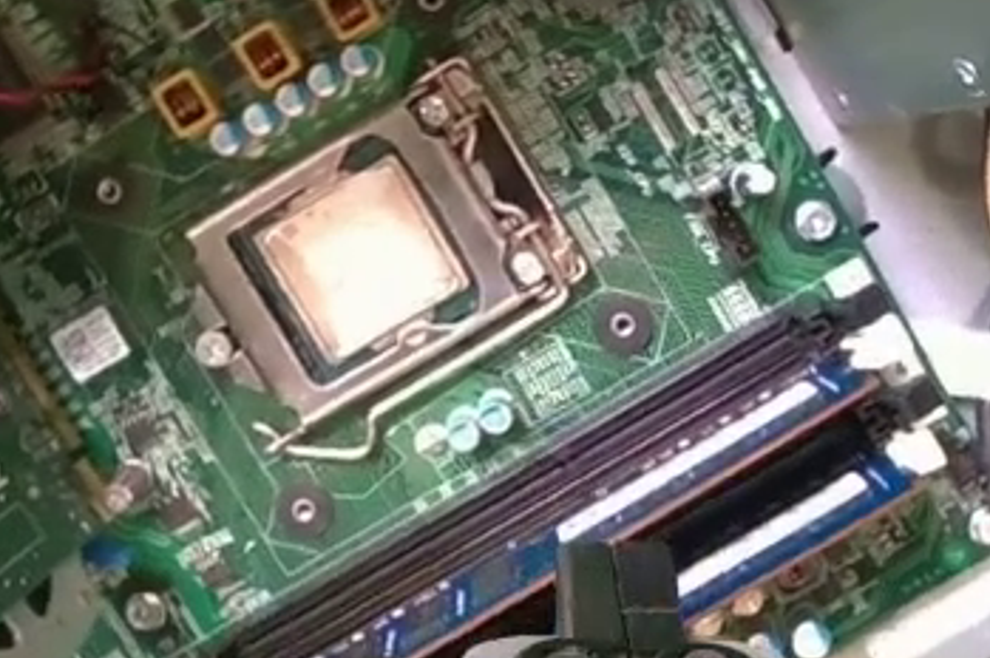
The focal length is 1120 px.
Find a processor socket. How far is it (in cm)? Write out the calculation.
Position in the image: (409, 245)
Edges: (238, 346), (529, 169)
Size in the image = sqrt((529 - 238)^2 + (346 - 169)^2) = 341 px
Actual size ≈ 6.7 cm
Depth = focal length * actual size / size in the image = 1120 * 6.7 / 341 = 22.0 cm
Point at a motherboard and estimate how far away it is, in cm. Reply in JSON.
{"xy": [251, 202], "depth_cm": 22.0}
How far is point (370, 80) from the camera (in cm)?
22.1
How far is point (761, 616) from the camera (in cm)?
22.4
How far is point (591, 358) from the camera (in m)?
0.23
